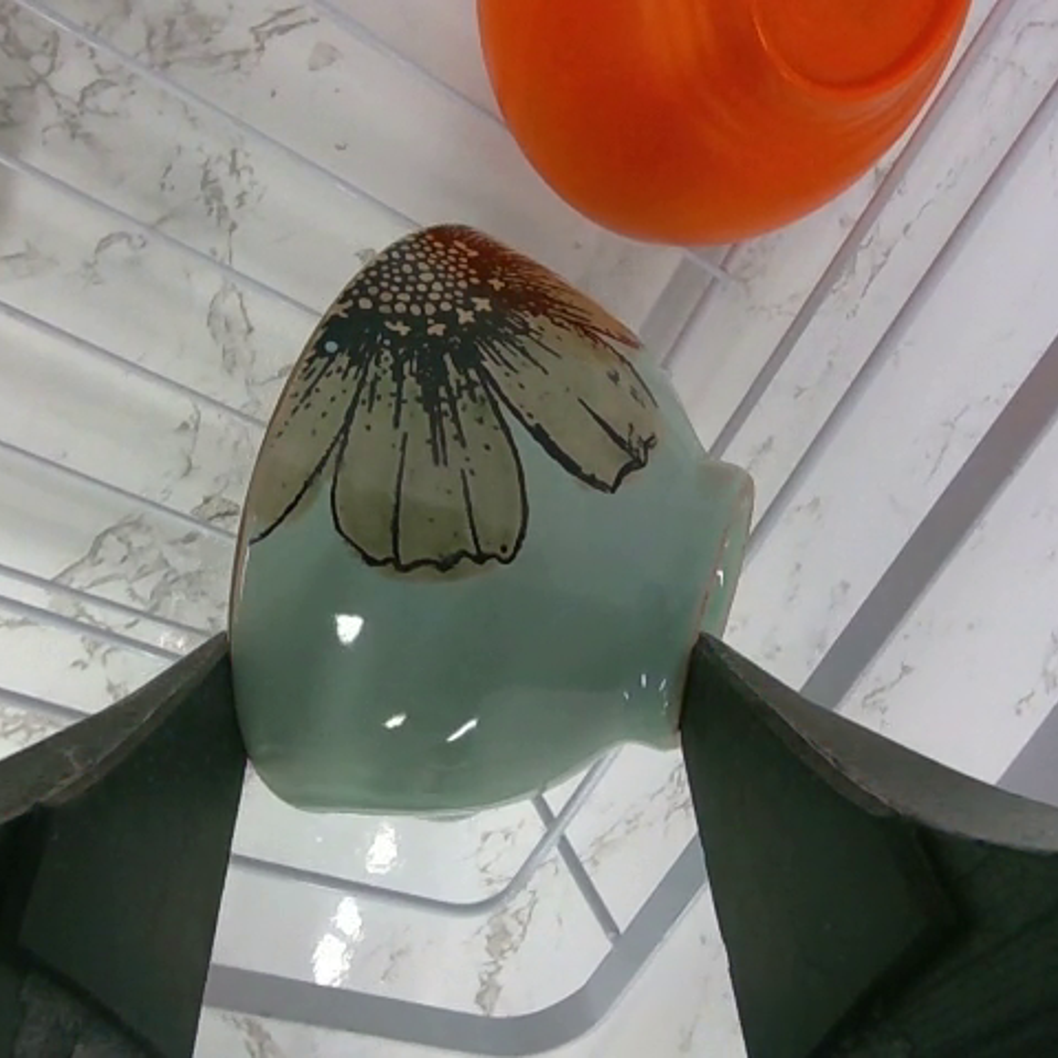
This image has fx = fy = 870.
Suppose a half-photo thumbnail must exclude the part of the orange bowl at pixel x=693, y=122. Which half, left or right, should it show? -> left
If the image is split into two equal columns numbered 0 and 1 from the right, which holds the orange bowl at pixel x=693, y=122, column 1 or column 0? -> column 0
